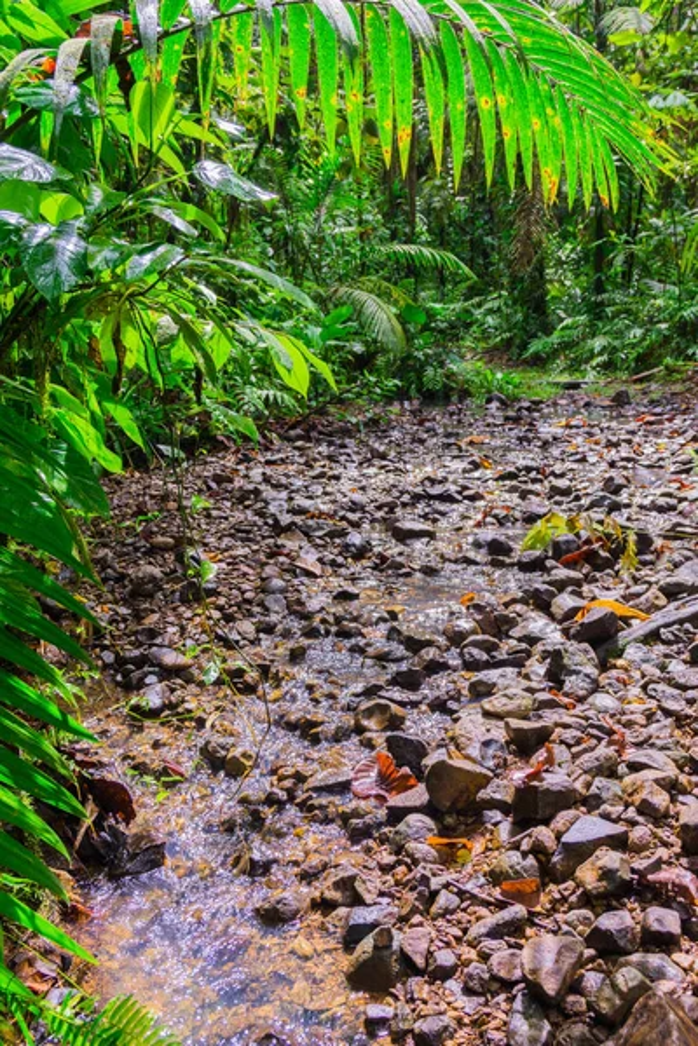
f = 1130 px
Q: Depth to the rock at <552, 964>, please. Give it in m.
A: 2.07 meters
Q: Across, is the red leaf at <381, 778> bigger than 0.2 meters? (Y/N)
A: N
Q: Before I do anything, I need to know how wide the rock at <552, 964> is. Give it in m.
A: 0.10 meters
